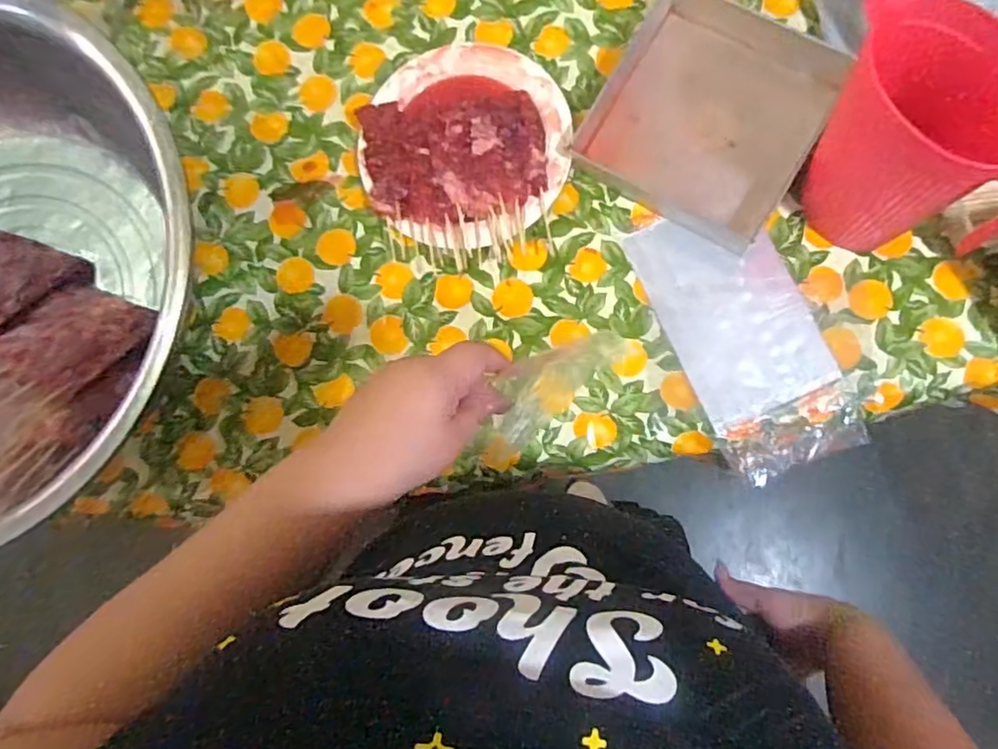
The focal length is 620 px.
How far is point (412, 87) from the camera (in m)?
0.705
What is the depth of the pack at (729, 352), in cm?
69.8
